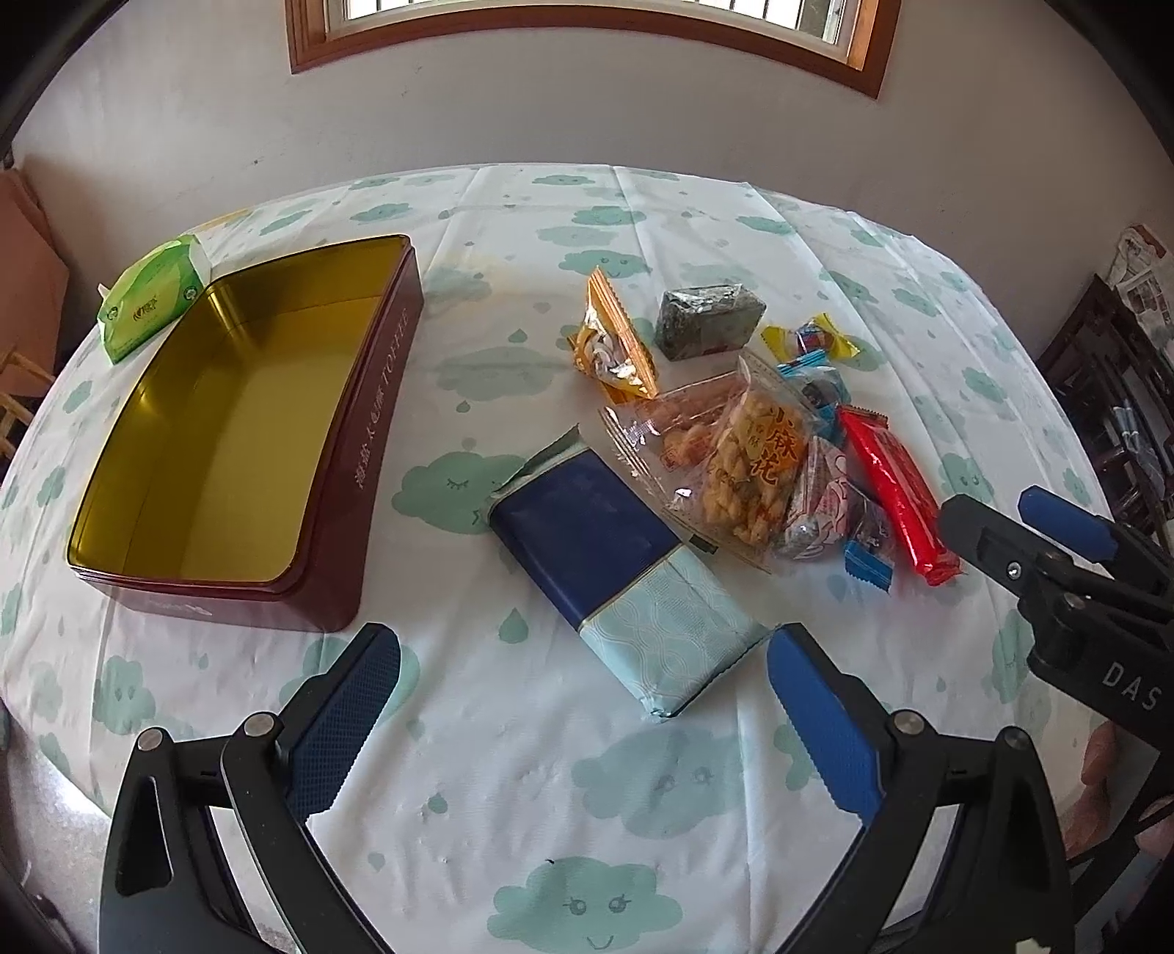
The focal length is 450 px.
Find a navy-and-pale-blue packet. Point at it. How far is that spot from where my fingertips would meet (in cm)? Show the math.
Where the fingertips would meet: at (583, 616), depth ≈ 13.1 cm
Navy-and-pale-blue packet: at (637, 594), depth ≈ 16.4 cm
Ahead = object depth − fingertip depth = 16.4 − 13.1 = 3.3 cm
Right of the fingertips ≈ 2.0 cm
Down from the fingertips ≈ 0.1 cm
Total distance = √(ahead² + right² + down²) = √(3.3² + 2.0² + 0.1²) = 3.9 cm
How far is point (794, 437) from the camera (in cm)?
18.9
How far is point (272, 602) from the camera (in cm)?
12.7
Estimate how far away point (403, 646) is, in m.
0.163
